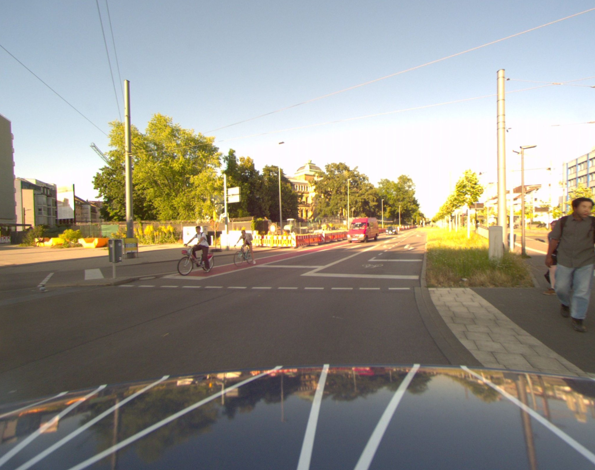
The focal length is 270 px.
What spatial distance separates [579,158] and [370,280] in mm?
88440

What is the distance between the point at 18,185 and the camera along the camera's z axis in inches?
3129

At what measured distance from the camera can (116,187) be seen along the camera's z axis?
163ft

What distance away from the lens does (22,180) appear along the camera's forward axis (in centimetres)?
7980

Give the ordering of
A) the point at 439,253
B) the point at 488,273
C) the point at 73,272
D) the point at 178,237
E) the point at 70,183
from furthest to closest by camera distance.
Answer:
1. the point at 70,183
2. the point at 178,237
3. the point at 73,272
4. the point at 439,253
5. the point at 488,273

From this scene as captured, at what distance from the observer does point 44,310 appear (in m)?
6.63

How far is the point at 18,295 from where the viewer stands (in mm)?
8517

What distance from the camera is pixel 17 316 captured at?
6.28 metres

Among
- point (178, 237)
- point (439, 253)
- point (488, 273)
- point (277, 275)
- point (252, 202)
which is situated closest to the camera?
point (488, 273)

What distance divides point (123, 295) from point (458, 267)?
913cm

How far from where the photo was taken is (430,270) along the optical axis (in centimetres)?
803

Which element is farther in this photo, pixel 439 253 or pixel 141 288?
pixel 439 253

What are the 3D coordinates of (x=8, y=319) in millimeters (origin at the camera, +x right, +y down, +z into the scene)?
(-5705, 1680, 6068)

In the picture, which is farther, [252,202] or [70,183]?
[252,202]

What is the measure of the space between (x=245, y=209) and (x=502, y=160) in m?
57.3

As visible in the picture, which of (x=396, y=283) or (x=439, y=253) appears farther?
(x=439, y=253)

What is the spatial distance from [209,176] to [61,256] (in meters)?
25.7

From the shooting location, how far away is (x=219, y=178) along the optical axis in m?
46.2

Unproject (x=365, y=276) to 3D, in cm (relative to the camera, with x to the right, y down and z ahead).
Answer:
(224, 133, 843)

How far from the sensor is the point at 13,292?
9015 mm

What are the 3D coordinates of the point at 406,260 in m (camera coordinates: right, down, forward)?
(4.98, 1.15, 11.65)

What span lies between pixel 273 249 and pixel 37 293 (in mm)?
14691

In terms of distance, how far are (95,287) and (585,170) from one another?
91286 mm
